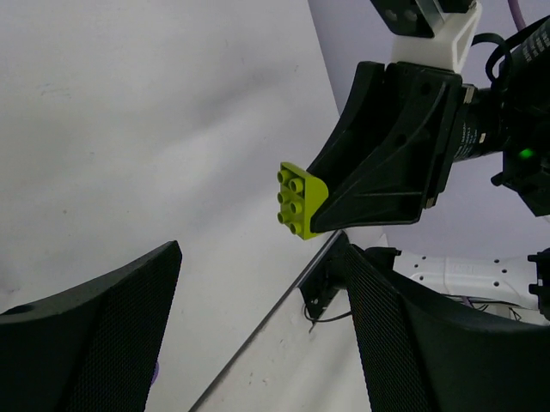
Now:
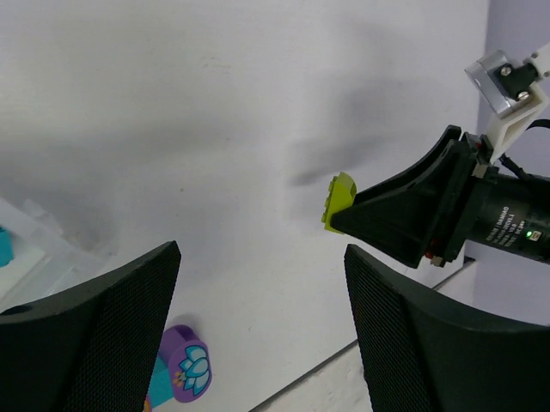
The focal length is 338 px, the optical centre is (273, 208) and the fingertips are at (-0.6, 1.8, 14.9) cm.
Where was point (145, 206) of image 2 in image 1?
[33, 237]
